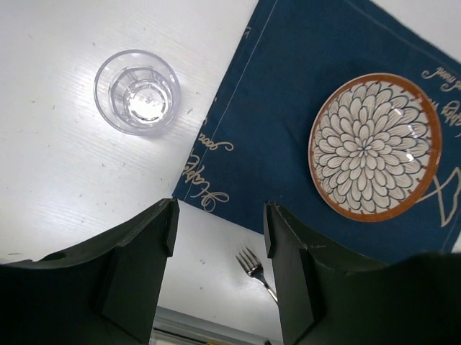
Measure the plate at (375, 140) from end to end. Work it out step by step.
True size ≈ 20.7 cm
Edge pixels: (374, 73), (374, 221)
Size in the image = 221 − 73 = 148 px
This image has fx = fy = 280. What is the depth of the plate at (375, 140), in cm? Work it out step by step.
Distance from the camera = focal length × true size ÷ size in the image = 280 × 20.7 ÷ 148 = 39.2 cm
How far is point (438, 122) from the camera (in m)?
0.403
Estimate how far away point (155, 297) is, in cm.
12.0
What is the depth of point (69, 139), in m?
0.358
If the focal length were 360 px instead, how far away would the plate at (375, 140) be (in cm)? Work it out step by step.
Distance from the camera = focal length × true size ÷ size in the image = 360 × 20.7 ÷ 148 = 50.4 cm
